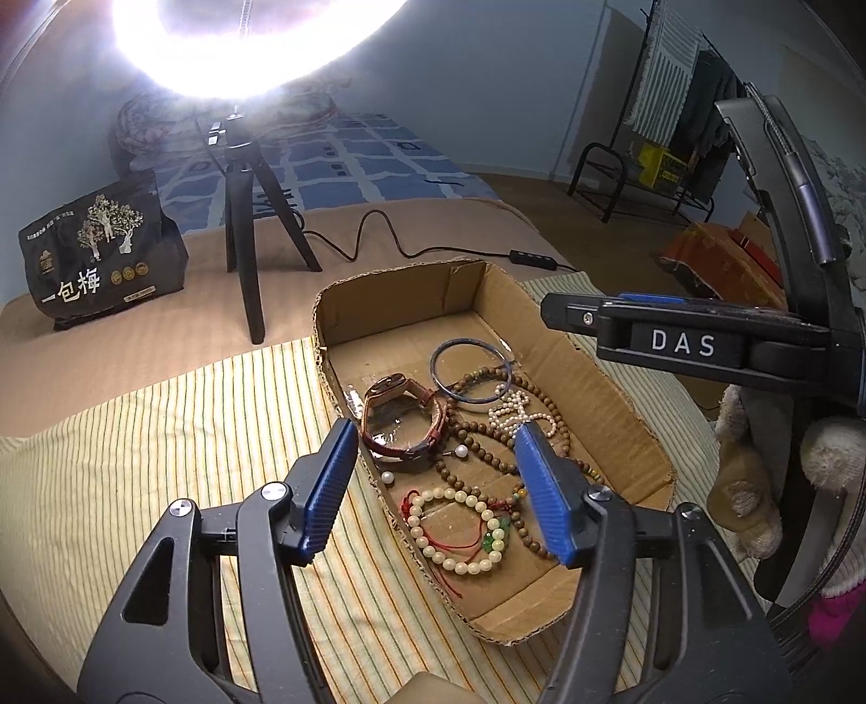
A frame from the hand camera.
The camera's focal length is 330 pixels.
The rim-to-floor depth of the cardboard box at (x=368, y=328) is 5.8 cm.
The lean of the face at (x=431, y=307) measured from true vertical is 9°.
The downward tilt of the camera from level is 47°.
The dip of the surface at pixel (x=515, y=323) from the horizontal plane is 83°.
